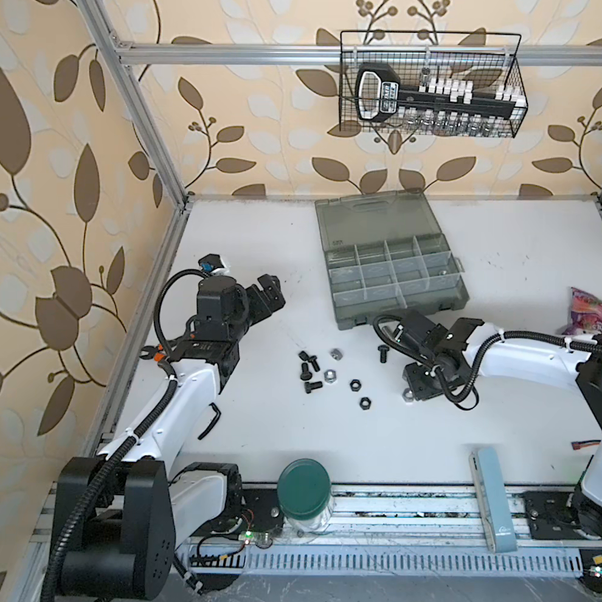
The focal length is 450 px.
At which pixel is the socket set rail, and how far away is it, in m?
(430, 106), 0.858 m
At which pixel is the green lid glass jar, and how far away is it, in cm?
(304, 488), 68.6 cm
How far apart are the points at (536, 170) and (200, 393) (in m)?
0.99
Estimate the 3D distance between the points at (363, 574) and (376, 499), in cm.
10.7
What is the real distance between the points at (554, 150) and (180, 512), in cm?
108.1
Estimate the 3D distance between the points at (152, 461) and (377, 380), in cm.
52.6
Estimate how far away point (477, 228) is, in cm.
120.9
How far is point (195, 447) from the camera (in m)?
0.84
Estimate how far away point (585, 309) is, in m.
0.96
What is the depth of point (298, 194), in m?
1.26
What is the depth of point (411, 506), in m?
0.77
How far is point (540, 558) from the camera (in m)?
0.72
